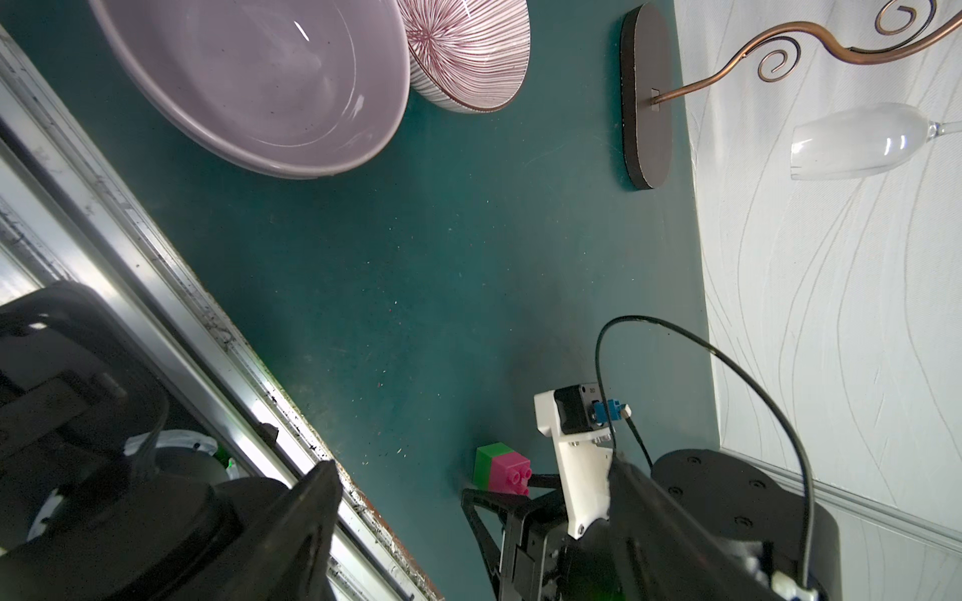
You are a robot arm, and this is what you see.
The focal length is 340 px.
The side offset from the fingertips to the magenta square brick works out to 1.1 inches right.
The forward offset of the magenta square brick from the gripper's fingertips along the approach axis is 5.0 inches.
